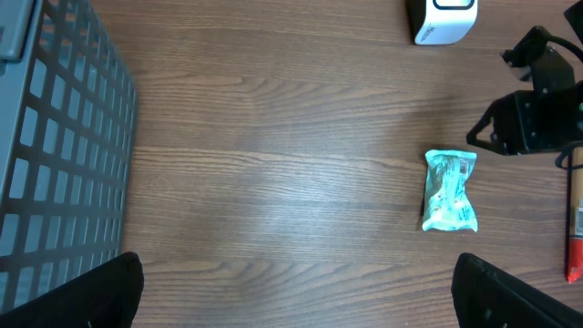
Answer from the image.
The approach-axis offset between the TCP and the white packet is 292 millimetres.
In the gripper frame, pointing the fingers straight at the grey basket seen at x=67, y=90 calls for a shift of 189 millimetres left and 20 millimetres up.
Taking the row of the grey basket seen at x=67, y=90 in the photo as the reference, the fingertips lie below it.
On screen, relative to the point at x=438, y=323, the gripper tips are higher.
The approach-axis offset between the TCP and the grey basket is 176 millimetres.
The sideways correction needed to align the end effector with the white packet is 231 millimetres right.
